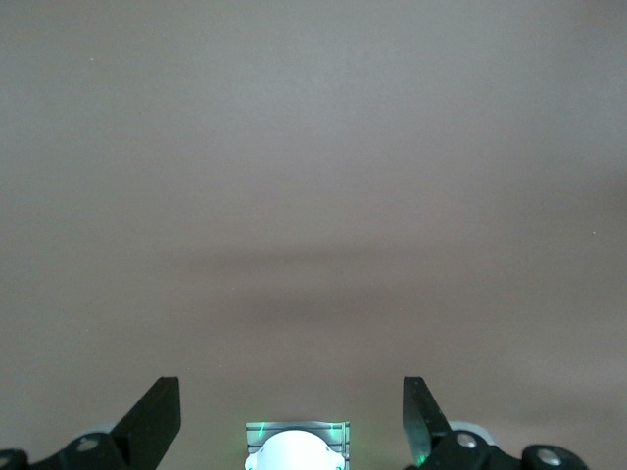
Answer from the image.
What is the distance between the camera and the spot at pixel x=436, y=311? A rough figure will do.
67 cm
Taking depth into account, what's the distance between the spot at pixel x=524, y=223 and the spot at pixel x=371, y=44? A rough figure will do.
38 cm
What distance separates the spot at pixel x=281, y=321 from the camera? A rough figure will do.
67 cm
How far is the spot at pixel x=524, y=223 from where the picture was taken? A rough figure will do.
63 cm
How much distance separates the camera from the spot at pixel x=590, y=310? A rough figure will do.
67 cm
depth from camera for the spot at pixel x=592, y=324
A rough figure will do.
68 cm
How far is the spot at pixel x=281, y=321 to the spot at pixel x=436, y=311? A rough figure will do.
27 cm
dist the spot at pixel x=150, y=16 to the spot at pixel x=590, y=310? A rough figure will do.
87 cm
